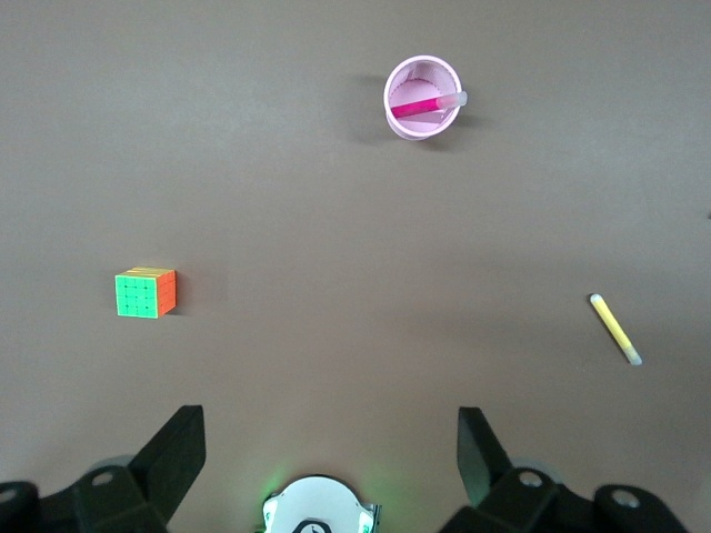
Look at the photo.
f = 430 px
[request] which one is more distant the spot at (161, 88) or the spot at (432, 103)
[reply] The spot at (161, 88)
